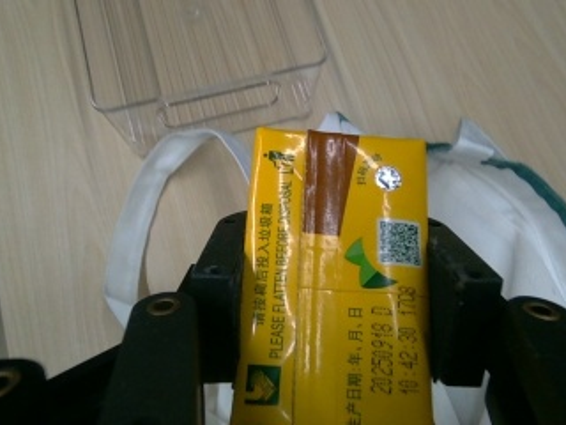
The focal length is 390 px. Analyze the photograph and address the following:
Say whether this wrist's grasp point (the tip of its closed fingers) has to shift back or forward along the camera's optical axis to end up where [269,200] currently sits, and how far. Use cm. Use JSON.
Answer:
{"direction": "back", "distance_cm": 2.8}

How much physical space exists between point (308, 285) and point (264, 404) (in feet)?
0.078

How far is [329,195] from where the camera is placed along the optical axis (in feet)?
0.272

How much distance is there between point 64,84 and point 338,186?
1.077ft

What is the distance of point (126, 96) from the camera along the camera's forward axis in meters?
0.326

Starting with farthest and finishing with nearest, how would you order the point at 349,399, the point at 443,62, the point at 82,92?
the point at 443,62
the point at 82,92
the point at 349,399

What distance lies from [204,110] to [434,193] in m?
0.197

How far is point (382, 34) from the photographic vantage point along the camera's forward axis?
0.358 m

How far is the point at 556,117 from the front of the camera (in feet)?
1.135

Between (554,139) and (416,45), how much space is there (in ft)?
0.496

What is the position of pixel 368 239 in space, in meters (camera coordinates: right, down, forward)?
(0.018, 0.006, 0.080)

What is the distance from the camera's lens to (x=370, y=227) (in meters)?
0.081

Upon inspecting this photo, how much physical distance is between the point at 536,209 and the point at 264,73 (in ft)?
0.784

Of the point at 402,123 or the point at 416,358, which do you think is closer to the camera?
the point at 416,358

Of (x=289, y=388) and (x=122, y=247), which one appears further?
(x=122, y=247)

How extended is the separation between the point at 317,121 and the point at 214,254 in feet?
0.886

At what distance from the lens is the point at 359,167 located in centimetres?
8.4

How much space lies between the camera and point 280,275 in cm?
7.9

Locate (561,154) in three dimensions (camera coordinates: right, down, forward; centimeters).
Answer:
(24.9, -5.1, 33.7)

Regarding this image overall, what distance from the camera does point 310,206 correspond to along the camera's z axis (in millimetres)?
83

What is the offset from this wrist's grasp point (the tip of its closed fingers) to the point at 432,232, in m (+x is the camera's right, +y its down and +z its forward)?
(0.022, -0.002, -0.029)

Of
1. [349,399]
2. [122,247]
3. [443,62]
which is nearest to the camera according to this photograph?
[349,399]

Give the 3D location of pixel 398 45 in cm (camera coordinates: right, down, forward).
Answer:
(10.8, -15.6, 35.6)

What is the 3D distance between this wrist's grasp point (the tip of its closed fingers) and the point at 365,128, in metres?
0.241

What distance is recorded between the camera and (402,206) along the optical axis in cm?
8.2

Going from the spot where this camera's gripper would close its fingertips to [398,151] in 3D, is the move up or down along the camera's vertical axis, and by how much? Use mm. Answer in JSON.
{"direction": "up", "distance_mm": 20}

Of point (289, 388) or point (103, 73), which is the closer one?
point (289, 388)
